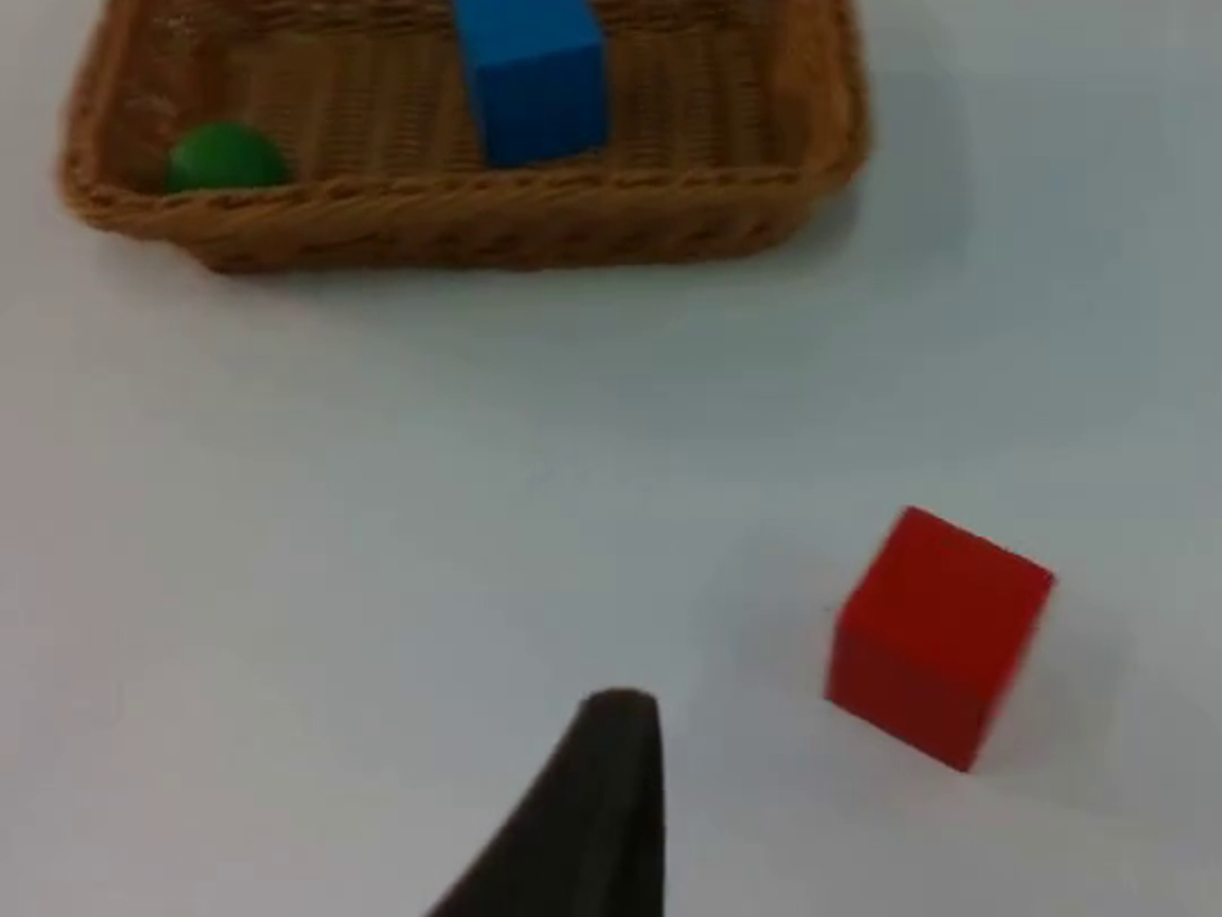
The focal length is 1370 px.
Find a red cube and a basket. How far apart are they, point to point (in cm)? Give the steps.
Red cube: at (933, 632), depth: about 37.7 cm
Basket: at (288, 16), depth: about 61.6 cm
Difference across the image: about 34.4 cm
Depth difference = 61.6 - 37.7 = 23.9 cm
Straight-line distance = sqrt(difference across the image^2 + depth difference^2) = sqrt(34.4^2 + 23.9^2) = 41.9 cm
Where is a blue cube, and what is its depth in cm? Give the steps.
Position in the image: (530, 35)
Edge pixels: (468, 82), (606, 57)
Size in pixels = sqrt((606 - 468)^2 + (82 - 57)^2) = 140 px
Physical size: about 5.3 cm
Depth = focal length * physical size / size in pixels = 1370 * 5.3 / 140 = 51.9 cm
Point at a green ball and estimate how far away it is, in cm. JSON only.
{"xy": [222, 152], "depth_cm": 50.5}
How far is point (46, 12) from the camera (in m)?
0.651
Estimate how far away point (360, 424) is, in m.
0.493
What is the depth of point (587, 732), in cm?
10.4
